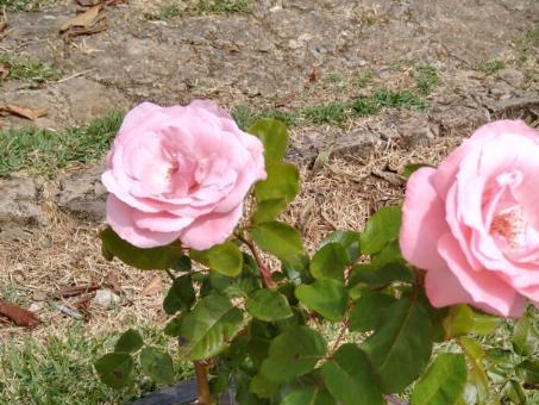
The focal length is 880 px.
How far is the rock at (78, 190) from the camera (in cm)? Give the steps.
Opposite edges: (93, 165), (93, 222)
Real size ≈ 16.5 cm
Size in the image = 222 − 165 = 57 px
Depth = focal length × real size ÷ size in the image = 880 × 16.5 ÷ 57 = 254.7 cm
